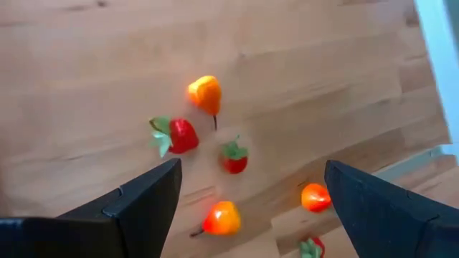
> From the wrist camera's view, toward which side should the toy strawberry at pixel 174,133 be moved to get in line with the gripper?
right
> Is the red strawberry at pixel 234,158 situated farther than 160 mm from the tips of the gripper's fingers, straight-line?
no
